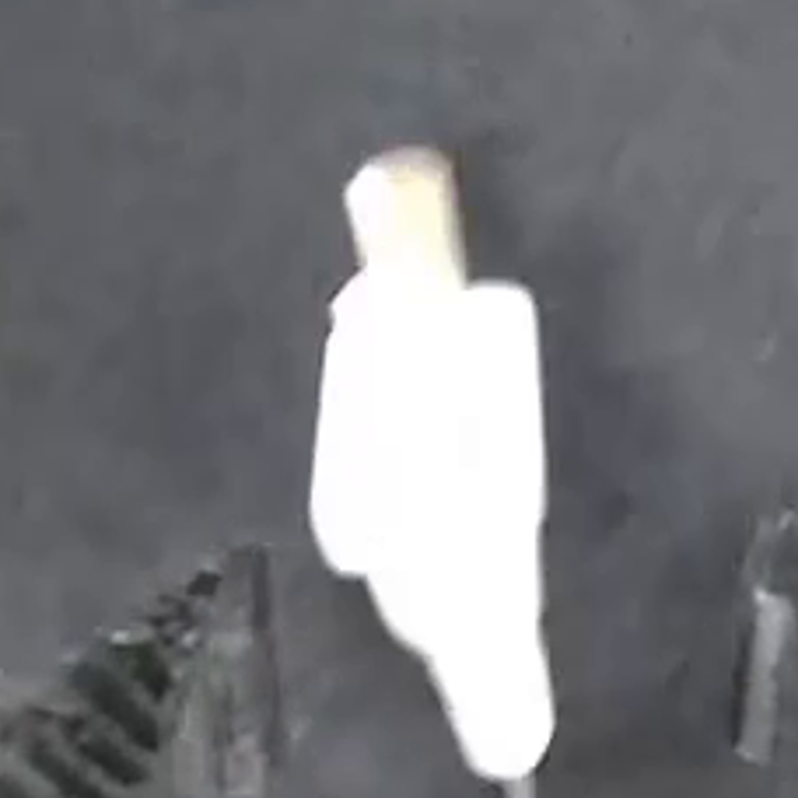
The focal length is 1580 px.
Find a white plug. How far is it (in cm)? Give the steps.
Position in the image: (428, 505)
Edges: (315, 467), (542, 461)
Span in pixels = sqrt((542 - 315)^2 + (467 - 461)^2) = 227 px
Real span: about 1.7 cm
Depth = focal length * real span / span in pixels = 1580 * 1.7 / 227 = 11.8 cm
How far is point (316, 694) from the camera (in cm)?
13.7
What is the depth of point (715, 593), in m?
0.13
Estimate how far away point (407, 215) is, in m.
0.11
